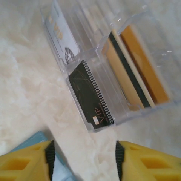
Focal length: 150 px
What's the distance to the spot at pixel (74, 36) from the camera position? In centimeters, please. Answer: roughly 24.9 centimeters
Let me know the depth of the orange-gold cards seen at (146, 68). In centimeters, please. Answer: roughly 14.3 centimeters
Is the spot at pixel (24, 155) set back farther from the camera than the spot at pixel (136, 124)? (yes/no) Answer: no
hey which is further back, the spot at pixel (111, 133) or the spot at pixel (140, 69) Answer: the spot at pixel (111, 133)
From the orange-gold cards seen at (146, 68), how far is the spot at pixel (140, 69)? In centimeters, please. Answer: roughly 0.6 centimeters
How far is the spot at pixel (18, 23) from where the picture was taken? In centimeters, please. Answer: roughly 24.0 centimeters
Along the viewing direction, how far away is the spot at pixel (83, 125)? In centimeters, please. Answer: roughly 22.1 centimeters
